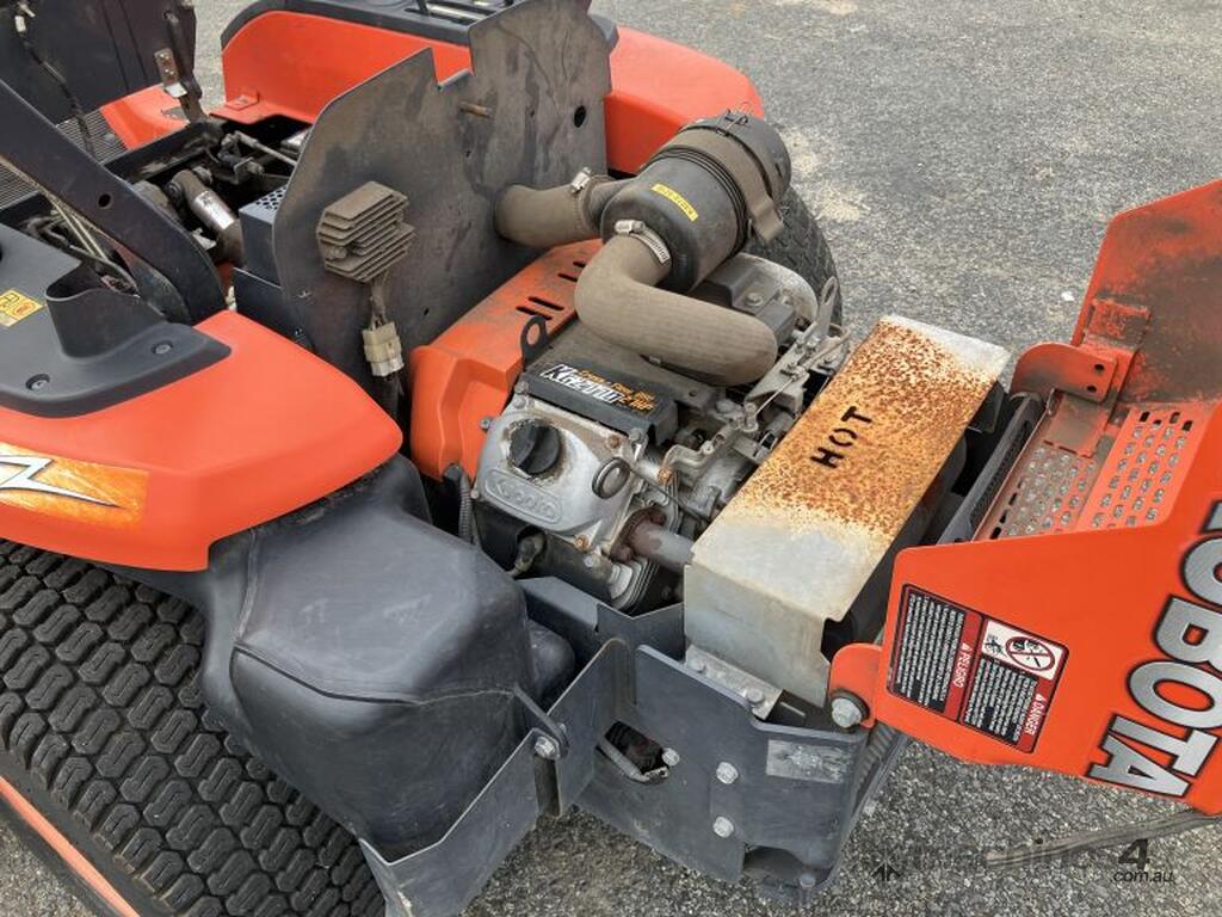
From the viewpoint of this shot, is the point at column 457, row 176 under 3 feet away? (Y/N)
N
From the viewpoint of this shot, is the rusty heat shield @ column 834, row 504 under 4 feet away? (Y/N)
N
From the viewpoint of this shot, is the rubber elbow hose @ column 667, row 317 under 10 feet away? (Y/N)
Y
From the viewpoint of this shot, is the danger warning sticker under 2 feet away? (Y/N)
N
From the viewpoint of this shot, is the orange body panel @ column 362, row 51 under 4 feet away? (Y/N)
N
From the viewpoint of this shot, is the point at column 815, row 364 under 5 feet away? (Y/N)
N
